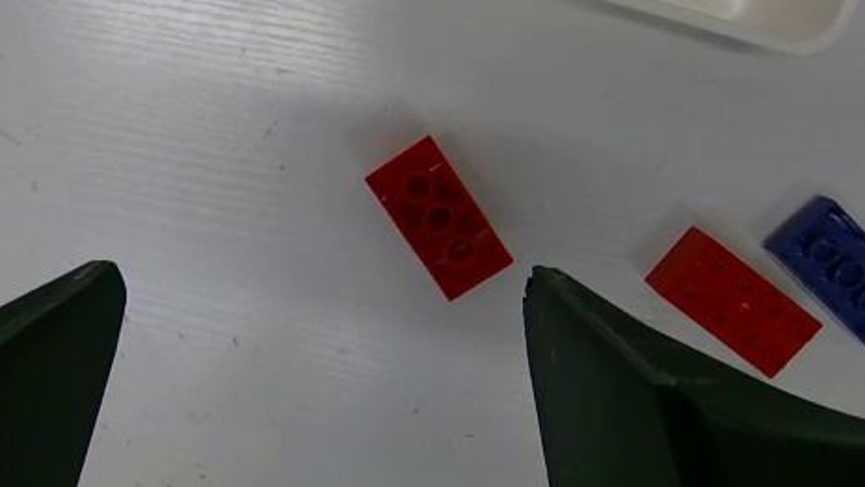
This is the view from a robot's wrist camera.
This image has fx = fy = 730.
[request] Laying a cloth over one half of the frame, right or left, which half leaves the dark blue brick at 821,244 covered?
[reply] Right
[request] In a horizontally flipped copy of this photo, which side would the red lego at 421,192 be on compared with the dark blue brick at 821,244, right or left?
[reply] Right
